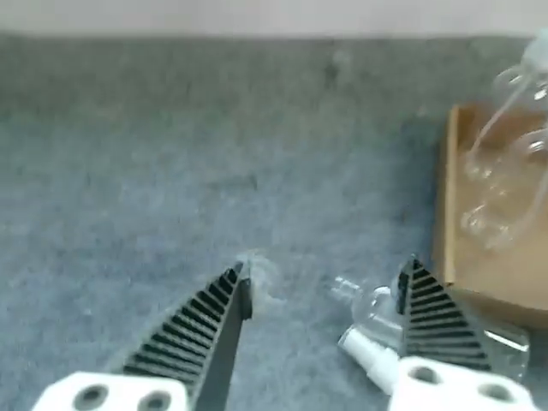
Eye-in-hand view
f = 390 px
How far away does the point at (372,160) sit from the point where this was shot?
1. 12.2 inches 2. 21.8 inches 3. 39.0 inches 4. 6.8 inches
1
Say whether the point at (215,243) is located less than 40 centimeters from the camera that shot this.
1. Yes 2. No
1
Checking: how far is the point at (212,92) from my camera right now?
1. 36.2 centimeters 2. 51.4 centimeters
1
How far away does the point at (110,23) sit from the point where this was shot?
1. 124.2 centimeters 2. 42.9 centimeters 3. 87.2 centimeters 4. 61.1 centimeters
2
